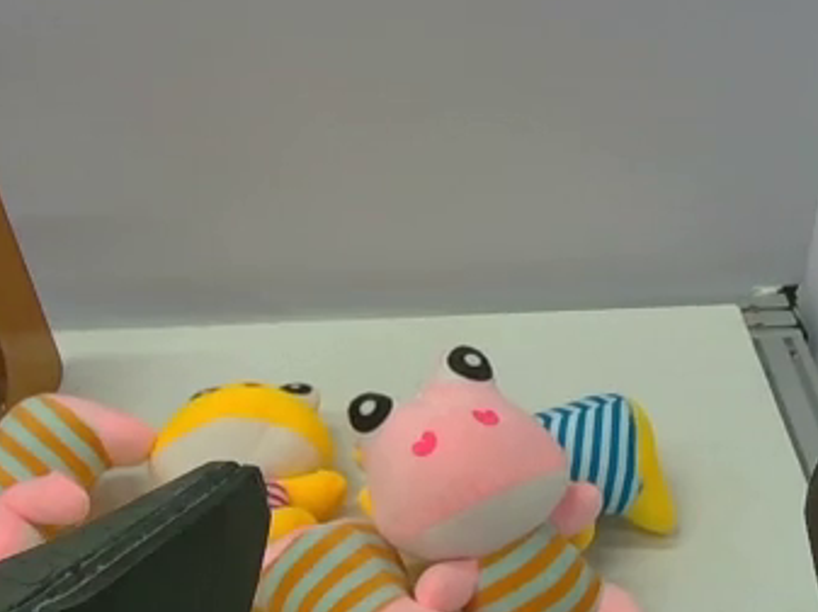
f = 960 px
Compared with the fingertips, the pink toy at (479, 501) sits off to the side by 2.7 cm to the left.
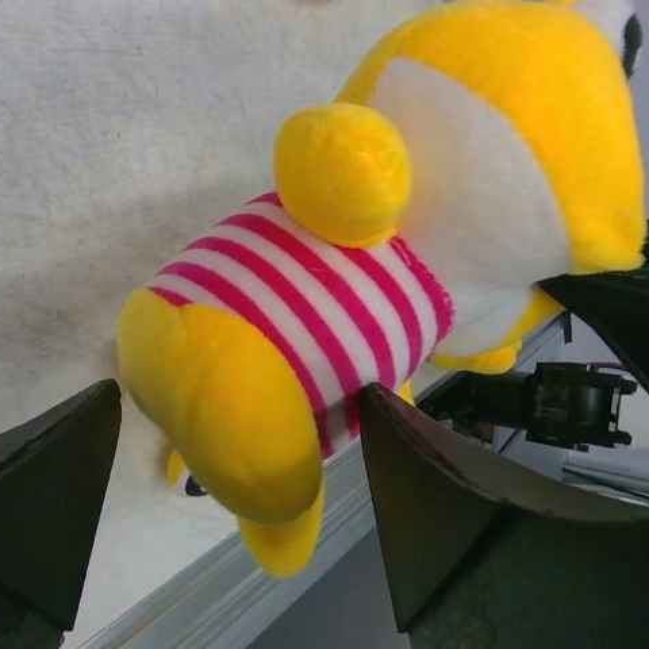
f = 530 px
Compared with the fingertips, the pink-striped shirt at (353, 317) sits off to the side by 2.7 cm to the right.
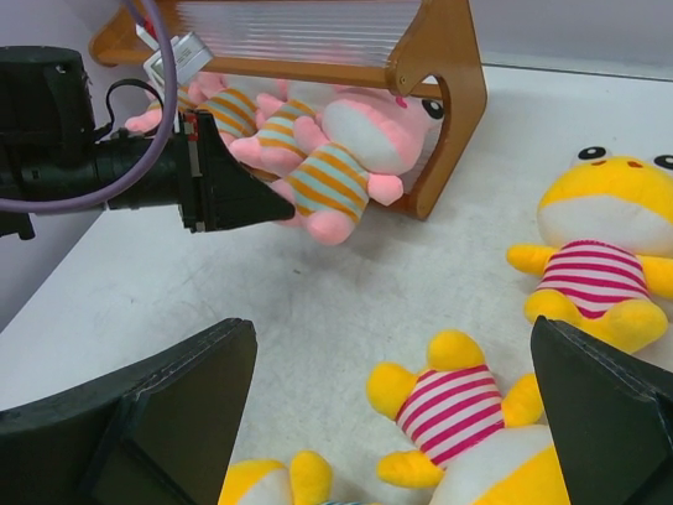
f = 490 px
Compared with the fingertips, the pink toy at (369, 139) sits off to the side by 2.0 cm to the left.
